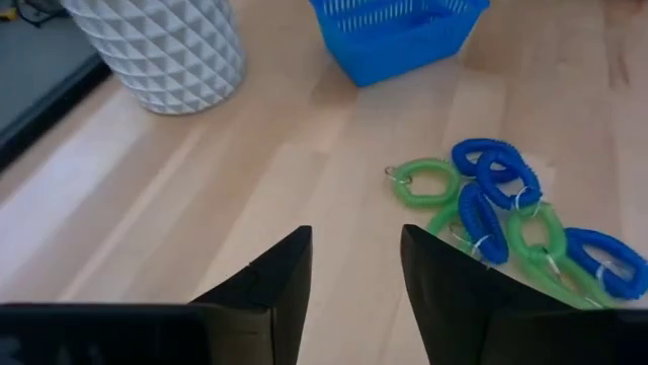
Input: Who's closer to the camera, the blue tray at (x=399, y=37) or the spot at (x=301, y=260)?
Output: Looks like the spot at (x=301, y=260).
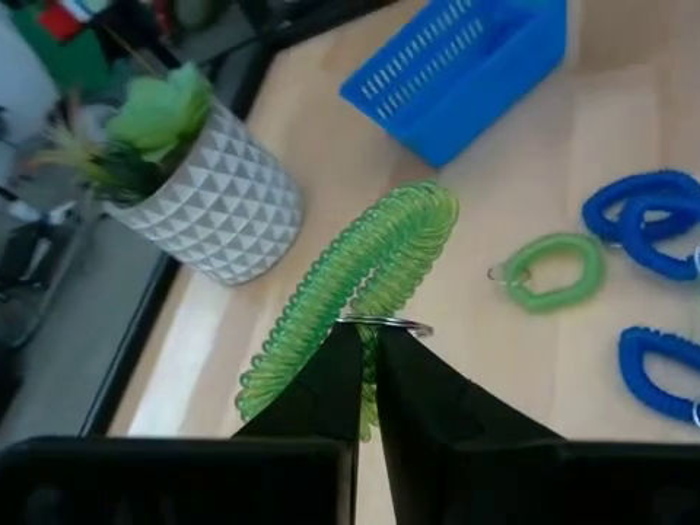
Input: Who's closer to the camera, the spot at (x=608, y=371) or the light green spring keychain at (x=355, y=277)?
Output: Looks like the light green spring keychain at (x=355, y=277).
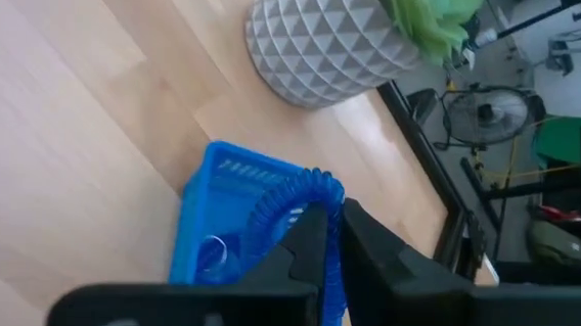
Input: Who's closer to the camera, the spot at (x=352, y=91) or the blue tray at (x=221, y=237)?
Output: Looks like the blue tray at (x=221, y=237).
